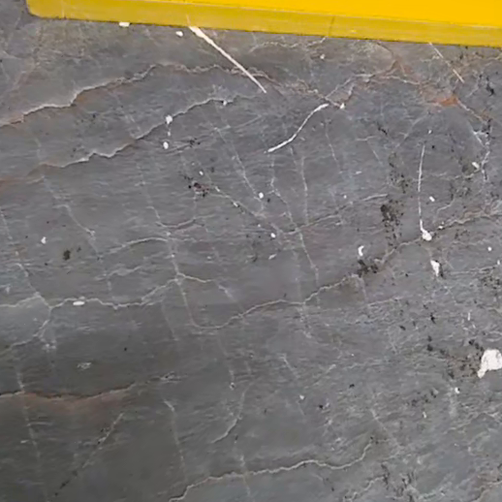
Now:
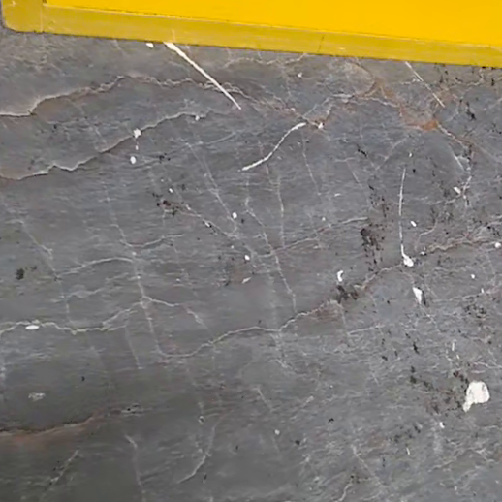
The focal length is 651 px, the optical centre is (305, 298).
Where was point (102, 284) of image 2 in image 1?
[140, 262]
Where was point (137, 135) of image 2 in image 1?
[169, 121]
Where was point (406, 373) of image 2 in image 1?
[423, 342]
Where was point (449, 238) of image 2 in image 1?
[467, 212]
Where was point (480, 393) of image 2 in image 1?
[494, 361]
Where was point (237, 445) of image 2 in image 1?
[265, 409]
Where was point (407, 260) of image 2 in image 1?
[425, 234]
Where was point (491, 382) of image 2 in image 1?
out of view
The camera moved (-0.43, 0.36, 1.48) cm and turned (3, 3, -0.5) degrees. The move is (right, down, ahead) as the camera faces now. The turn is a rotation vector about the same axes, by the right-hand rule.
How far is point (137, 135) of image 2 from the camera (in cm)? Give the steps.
Match in image 1: (169, 121)
Lens distortion: small, but non-square pixels can throw off triangulation
Estimated depth ≈ 21.7 cm
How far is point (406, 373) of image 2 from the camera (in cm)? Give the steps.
Match in image 1: (423, 342)
Lens distortion: small
Without the rotation = (423, 342) rotated by (-3, -3, 0.5) degrees = (388, 377)
Shift in x = 388 - 406 = -18 px
Pixels from centre = 388 - 305 = 83 px
Depth = (focal length · move right - pixels from centre · move ahead) / shift = (651 · (-0.43) - 83 · 1.48) / (-18) = (-279.93 - 122.84) / (-18) = -402.77 / (-18) = 22.4 cm
